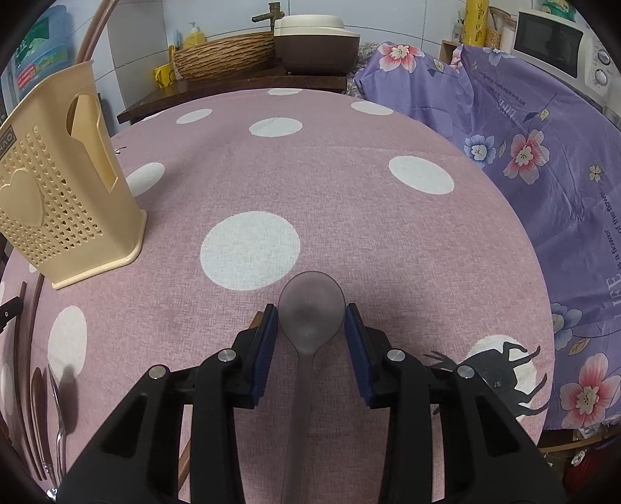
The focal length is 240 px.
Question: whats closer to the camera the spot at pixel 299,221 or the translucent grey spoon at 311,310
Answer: I'd say the translucent grey spoon at 311,310.

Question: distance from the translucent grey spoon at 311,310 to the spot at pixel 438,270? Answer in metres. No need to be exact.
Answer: They're about 0.09 metres apart.

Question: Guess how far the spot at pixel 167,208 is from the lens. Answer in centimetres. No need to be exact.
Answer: About 19 centimetres.

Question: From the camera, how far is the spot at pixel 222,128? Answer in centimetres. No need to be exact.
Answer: 29 centimetres or so.

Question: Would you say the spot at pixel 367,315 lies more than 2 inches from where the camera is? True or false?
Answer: True

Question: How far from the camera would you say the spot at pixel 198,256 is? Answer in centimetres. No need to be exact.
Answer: Approximately 16 centimetres.

